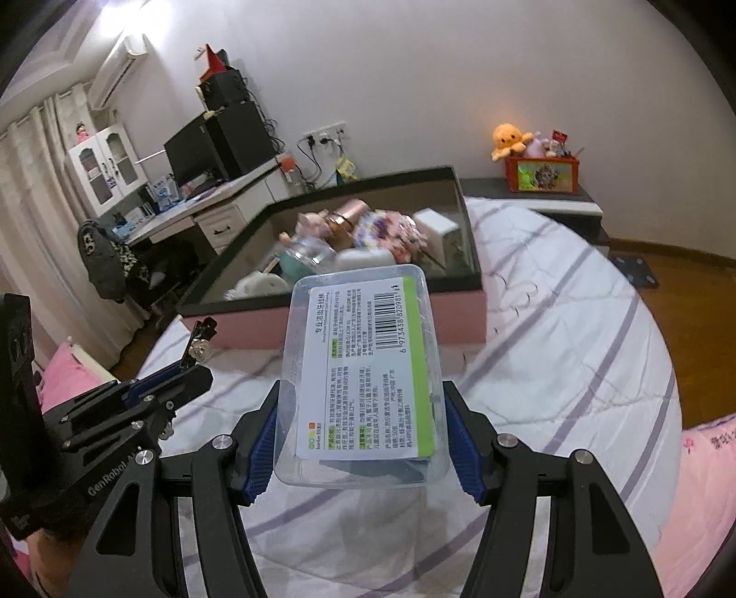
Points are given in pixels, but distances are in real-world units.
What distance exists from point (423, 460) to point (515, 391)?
0.10m

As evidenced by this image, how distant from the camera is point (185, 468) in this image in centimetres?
6.4

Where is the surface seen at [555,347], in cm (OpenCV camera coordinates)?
(13.3, 2.2, 16.3)

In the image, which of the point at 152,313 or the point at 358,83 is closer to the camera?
the point at 358,83

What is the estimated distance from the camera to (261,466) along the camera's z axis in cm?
7.4

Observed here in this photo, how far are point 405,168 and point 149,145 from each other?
2022mm

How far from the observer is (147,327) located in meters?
2.00

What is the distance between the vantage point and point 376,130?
1.18m

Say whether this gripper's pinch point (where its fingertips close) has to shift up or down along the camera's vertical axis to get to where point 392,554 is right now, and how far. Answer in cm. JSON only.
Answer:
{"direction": "down", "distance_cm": 8.6}

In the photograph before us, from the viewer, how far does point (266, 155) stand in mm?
1260

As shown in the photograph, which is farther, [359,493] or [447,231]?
[447,231]

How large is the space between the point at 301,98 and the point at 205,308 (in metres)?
1.43

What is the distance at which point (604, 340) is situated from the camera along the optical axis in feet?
0.49

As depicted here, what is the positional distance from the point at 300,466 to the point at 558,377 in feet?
0.53

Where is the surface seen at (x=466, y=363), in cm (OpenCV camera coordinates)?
(7.0, 3.2, 18.0)

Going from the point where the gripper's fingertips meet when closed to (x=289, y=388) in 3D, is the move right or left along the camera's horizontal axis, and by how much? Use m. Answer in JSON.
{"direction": "left", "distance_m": 0.027}

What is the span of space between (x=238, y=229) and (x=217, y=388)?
113.1 cm

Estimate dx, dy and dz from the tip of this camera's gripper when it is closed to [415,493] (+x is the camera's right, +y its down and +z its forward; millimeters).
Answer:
(28, 60, 0)

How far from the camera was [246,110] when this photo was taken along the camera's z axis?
41.88 inches

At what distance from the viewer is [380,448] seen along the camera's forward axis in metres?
0.08

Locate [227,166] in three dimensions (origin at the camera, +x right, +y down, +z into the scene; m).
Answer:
(-0.663, -0.732, 1.148)

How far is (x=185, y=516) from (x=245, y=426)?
154 millimetres

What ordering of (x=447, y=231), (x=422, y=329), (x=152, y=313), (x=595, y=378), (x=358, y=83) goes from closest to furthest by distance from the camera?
(x=422, y=329) → (x=595, y=378) → (x=447, y=231) → (x=358, y=83) → (x=152, y=313)

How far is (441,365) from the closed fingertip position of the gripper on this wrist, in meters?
0.08

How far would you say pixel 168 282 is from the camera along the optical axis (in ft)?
5.19

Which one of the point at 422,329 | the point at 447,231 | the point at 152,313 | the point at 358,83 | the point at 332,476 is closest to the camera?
the point at 332,476

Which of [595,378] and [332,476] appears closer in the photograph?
[332,476]
